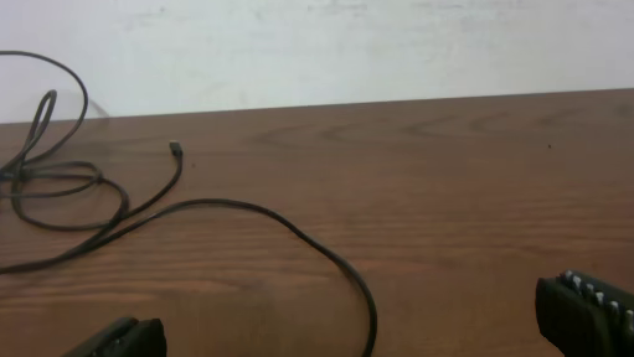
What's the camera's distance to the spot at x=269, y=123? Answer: roughly 560 mm
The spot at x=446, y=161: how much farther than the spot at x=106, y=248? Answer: roughly 88 mm
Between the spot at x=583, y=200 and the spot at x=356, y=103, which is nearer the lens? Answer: the spot at x=583, y=200
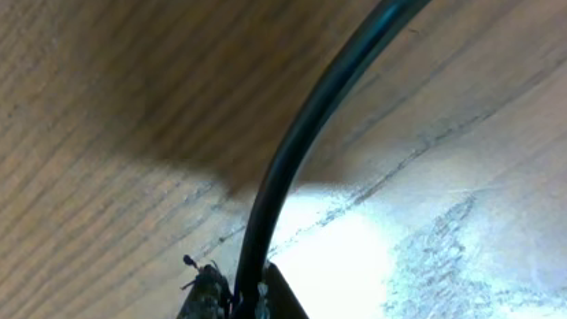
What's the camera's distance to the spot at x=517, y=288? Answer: roughly 129 mm
